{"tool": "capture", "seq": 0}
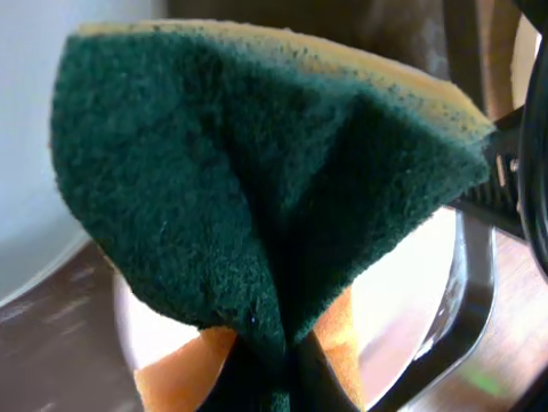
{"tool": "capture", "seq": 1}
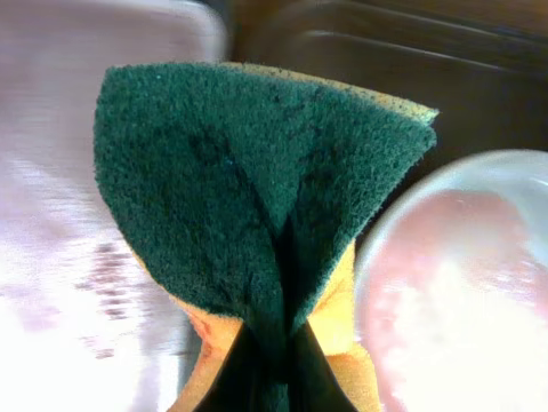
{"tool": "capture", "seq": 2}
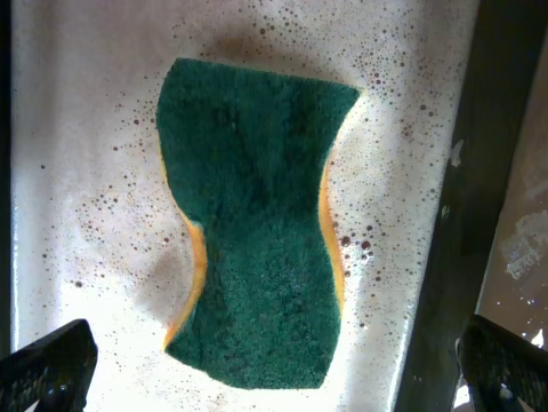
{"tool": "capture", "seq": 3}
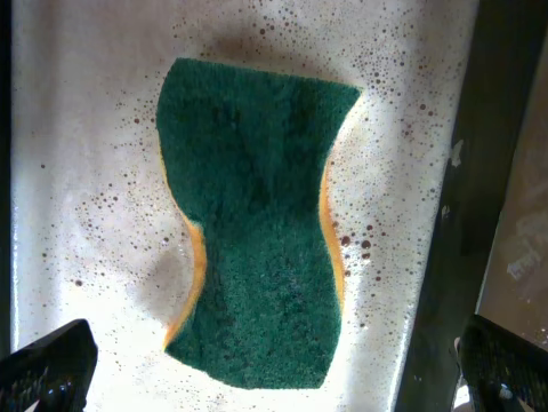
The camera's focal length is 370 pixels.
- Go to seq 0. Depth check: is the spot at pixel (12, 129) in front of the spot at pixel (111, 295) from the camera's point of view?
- Yes
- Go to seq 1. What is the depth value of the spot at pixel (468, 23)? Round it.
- 20 centimeters
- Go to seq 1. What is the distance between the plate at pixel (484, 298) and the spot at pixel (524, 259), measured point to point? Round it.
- 3 centimeters
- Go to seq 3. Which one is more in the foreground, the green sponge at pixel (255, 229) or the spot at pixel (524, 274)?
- The green sponge at pixel (255, 229)
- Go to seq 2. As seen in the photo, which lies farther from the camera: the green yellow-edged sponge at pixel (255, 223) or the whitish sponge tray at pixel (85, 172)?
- The whitish sponge tray
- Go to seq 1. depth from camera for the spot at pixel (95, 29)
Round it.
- 19 centimeters
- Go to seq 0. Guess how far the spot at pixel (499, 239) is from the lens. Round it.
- 28 centimeters
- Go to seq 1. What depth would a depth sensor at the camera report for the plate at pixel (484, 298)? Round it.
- 21 centimeters
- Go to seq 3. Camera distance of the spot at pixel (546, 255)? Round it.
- 16 centimeters
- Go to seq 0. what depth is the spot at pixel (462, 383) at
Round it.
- 28 centimeters
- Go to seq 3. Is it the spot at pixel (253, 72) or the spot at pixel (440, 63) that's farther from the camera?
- The spot at pixel (440, 63)
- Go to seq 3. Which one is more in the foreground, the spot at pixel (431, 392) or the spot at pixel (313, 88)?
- The spot at pixel (313, 88)
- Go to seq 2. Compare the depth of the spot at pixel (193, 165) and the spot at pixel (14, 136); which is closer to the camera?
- The spot at pixel (193, 165)
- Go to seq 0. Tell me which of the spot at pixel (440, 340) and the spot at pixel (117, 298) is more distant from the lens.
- The spot at pixel (440, 340)
